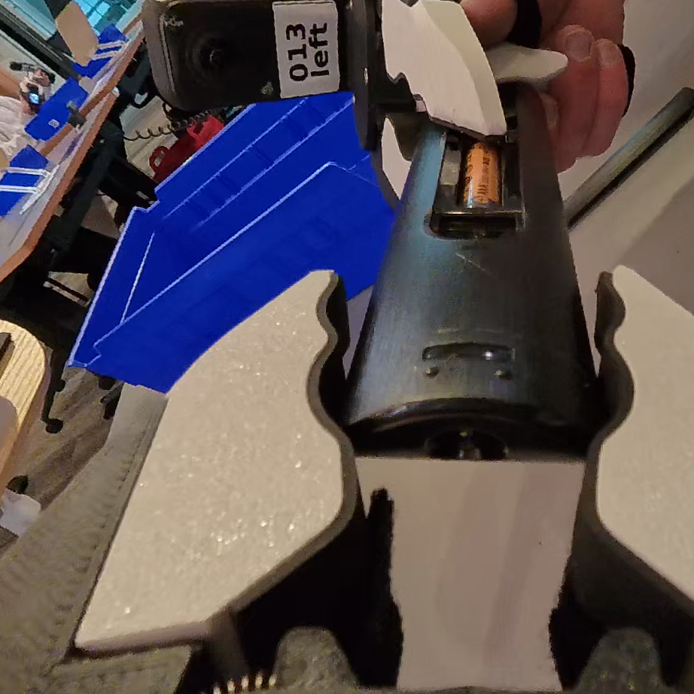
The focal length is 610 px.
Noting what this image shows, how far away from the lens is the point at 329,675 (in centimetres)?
5.9

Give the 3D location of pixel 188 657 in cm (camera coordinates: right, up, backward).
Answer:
(-1.4, -3.0, -6.5)

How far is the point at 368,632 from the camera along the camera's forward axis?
11.70 inches

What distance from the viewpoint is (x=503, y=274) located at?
11.6 centimetres

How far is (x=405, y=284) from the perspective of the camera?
12.1cm

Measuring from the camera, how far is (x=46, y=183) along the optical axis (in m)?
2.620

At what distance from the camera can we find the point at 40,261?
2470mm

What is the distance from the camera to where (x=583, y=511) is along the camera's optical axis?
0.069 m

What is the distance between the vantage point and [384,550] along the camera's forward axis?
1.079 feet

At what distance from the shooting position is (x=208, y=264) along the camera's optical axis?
1.442ft

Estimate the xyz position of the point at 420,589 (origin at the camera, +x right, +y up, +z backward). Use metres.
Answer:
(0.040, -0.118, -0.299)

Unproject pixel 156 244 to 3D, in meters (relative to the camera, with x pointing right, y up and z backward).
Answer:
(-0.177, 0.104, -0.653)
